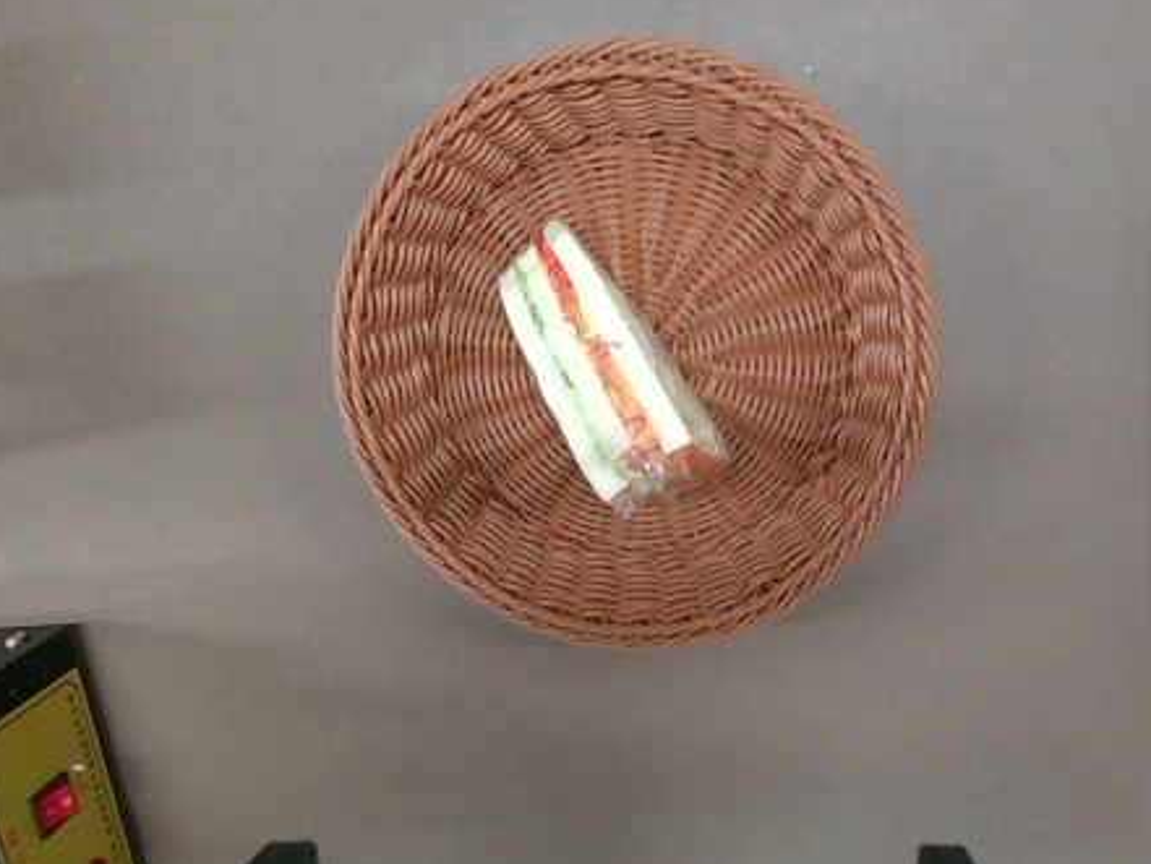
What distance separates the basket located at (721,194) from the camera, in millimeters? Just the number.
503
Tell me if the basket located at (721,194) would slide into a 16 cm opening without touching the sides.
No.
